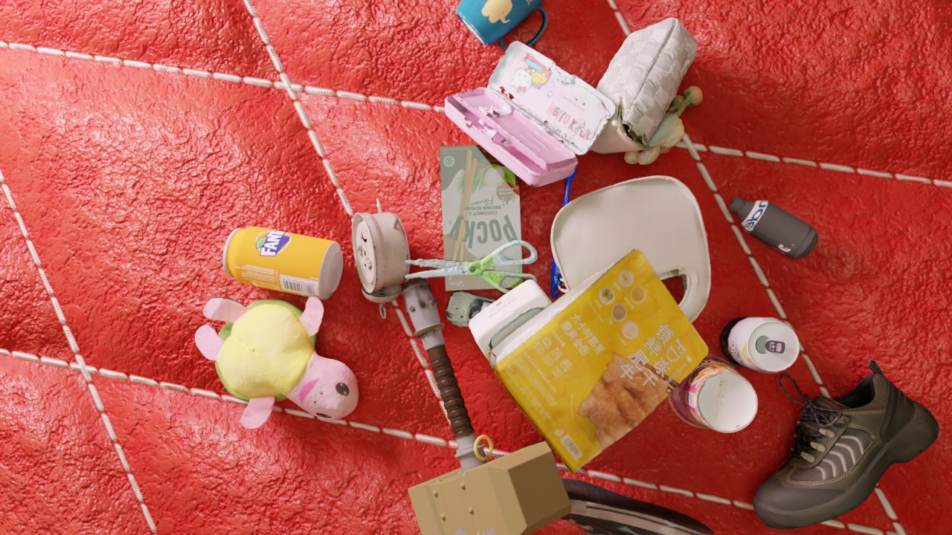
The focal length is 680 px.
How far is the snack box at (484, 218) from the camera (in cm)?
89.3
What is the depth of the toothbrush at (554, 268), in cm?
90.7
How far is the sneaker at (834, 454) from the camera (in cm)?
81.5
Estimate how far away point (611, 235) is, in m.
0.809
